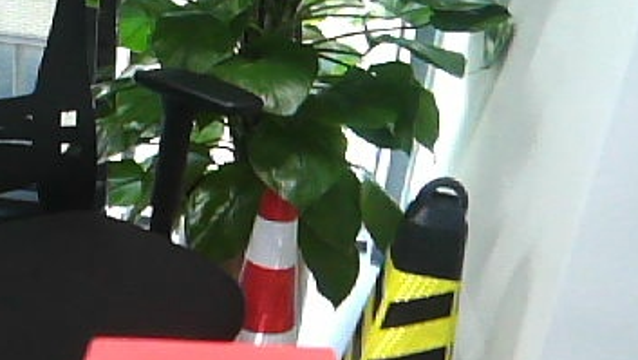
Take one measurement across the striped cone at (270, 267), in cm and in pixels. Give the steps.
Real size: about 9.6 cm
Opposite edges: (245, 266), (295, 269)
Apparent size = sqrt((295 - 245)^2 + (269 - 266)^2) = 50 px
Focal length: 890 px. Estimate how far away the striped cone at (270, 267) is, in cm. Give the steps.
Distance = focal length * real size / apparent size = 890 * 9.6 / 50 = 170.9 cm
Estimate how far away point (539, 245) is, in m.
1.412
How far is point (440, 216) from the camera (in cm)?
135.8
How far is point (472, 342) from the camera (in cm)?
169.5
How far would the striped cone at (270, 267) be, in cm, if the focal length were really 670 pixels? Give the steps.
Distance = focal length * real size / apparent size = 670 * 9.6 / 50 = 128.6 cm
